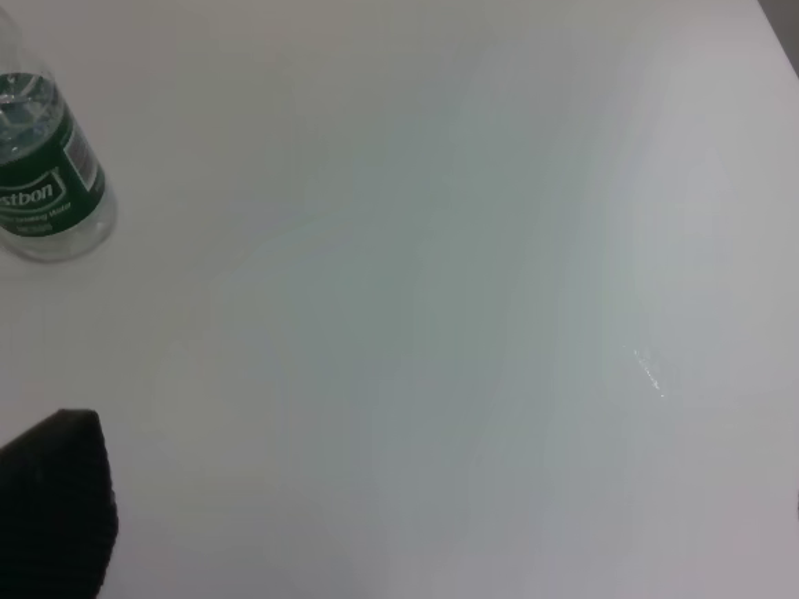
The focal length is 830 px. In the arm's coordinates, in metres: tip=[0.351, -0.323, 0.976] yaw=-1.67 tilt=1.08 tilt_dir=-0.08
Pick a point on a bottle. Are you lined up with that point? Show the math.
Bottle: at (44, 172)
Going straight down, the gripper lands: below the image
Offset right in the image: about -0.173 m
Offset up in the image: about 0.203 m
Image right, in the arm's axes = (cos(yaw), sin(yaw)) = (cos(-1.67), sin(-1.67)) = (-0.099, -0.995)
Image up, in the arm's axes = (-sin(yaw), cos(yaw)) = (0.995, -0.099)
Move = offset right * image right + offset up * image up = -0.173 * (-0.099, -0.995) + 0.203 * (0.995, -0.099) = (0.219, 0.152) m
Target = tip + move = (0.351, -0.323) + (0.219, 0.152) = (0.570, -0.171) m
Length of the move = sqrt(0.219^2 + 0.152^2) = 0.267 m
Lined up (within 0.02 m)? 0.267 >= 0.02, so no
